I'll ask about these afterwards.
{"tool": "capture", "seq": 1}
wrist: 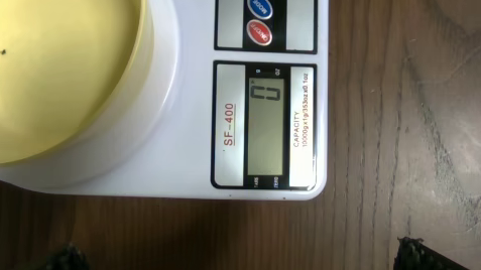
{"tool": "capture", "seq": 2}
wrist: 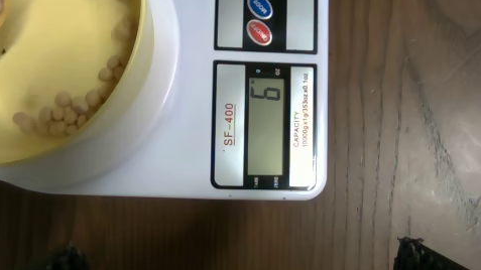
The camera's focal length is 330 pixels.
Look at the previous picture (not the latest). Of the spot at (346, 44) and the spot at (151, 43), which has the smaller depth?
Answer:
The spot at (151, 43).
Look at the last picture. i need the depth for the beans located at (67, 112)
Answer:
Approximately 149 millimetres.
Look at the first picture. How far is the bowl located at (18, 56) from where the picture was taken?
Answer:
Approximately 159 millimetres.
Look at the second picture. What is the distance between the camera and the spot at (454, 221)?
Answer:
Approximately 180 millimetres.
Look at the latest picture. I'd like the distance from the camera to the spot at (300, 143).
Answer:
Approximately 174 millimetres.
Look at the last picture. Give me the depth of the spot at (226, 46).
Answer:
Approximately 179 millimetres.
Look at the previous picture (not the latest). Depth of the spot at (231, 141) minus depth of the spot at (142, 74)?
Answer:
Approximately 35 millimetres.
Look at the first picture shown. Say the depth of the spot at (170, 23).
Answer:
Approximately 174 millimetres.
